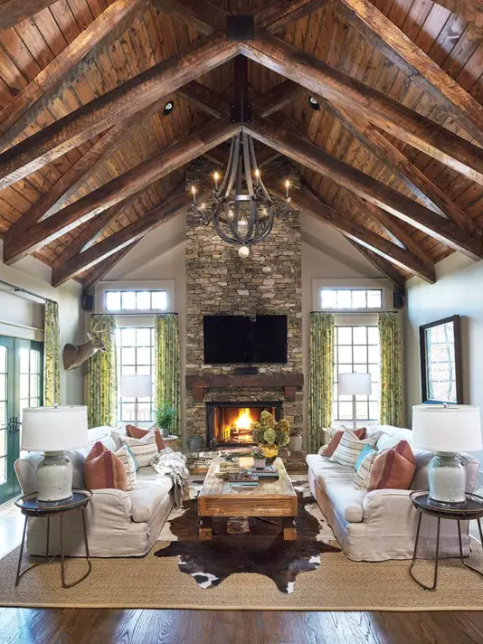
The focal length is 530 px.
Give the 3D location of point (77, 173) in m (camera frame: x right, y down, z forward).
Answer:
(-1.82, -1.65, 5.82)

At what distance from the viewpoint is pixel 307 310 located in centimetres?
920

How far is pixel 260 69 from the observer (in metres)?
6.63

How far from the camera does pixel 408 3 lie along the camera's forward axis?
162 inches

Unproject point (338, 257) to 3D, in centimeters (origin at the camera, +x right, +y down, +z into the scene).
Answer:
(171, -114, 928)

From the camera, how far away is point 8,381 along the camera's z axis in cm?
653

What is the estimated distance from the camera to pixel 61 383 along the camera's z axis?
318 inches

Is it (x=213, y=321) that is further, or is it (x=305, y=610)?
(x=213, y=321)

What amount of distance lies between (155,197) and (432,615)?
7083 millimetres

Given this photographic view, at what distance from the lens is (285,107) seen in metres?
7.32

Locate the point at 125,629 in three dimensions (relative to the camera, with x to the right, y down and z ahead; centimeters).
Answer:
(-72, 189, 321)

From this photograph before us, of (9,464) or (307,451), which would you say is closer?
(9,464)

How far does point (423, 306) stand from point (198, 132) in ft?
14.5

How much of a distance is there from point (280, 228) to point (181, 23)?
13.5ft

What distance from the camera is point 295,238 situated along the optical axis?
903cm

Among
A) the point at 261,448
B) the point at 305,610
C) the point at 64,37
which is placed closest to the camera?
the point at 305,610

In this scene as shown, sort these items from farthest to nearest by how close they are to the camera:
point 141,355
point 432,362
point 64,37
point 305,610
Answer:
point 141,355 → point 432,362 → point 64,37 → point 305,610

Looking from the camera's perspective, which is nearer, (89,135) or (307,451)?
(89,135)

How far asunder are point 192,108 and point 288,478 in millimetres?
5023

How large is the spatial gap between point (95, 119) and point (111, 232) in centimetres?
393

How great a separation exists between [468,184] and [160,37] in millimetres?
3614

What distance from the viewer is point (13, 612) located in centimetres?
343

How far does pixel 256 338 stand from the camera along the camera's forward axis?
28.8 feet
